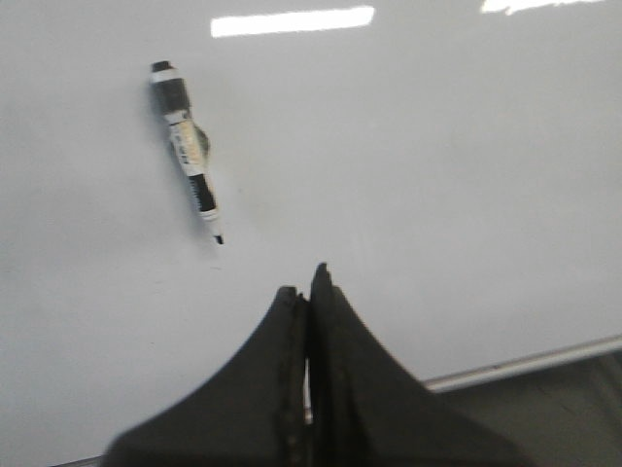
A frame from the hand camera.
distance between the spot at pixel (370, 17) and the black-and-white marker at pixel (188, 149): 17.2cm
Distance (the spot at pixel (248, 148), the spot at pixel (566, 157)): 29.4cm
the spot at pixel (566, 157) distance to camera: 44.6cm
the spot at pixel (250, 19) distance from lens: 34.9cm
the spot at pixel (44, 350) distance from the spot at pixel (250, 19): 30.5cm
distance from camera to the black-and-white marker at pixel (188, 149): 34.1cm
